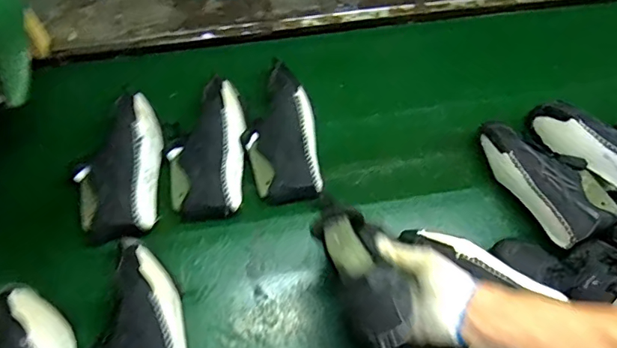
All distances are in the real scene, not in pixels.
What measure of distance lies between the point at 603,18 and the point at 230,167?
0.981 m

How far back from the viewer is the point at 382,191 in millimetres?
867

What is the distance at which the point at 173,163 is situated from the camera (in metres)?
0.850

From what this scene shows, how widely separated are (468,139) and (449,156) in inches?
1.90

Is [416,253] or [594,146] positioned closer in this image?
[416,253]

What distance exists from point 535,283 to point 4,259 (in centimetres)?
88.3

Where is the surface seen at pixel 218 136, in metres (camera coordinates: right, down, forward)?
(-0.157, -0.066, 0.815)

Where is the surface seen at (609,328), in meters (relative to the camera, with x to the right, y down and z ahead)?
(0.278, 0.143, 0.435)

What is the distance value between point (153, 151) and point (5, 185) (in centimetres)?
27.6

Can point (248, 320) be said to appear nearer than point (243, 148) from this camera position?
Yes

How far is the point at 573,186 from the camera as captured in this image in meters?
0.776

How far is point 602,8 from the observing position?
1107 millimetres

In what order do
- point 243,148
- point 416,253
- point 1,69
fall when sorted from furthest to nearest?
1. point 243,148
2. point 1,69
3. point 416,253

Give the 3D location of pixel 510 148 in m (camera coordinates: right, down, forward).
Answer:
(0.351, -0.044, 0.819)

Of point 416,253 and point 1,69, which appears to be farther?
point 1,69

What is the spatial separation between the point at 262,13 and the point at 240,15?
4.7cm

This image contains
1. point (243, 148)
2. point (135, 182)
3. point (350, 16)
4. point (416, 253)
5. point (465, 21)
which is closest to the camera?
point (416, 253)

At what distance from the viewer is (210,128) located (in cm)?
82.2

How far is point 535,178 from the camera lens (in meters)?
0.785

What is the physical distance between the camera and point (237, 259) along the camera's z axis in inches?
32.07

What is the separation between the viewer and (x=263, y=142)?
86.8cm

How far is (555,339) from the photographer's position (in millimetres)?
458

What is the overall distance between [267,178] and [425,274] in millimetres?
371
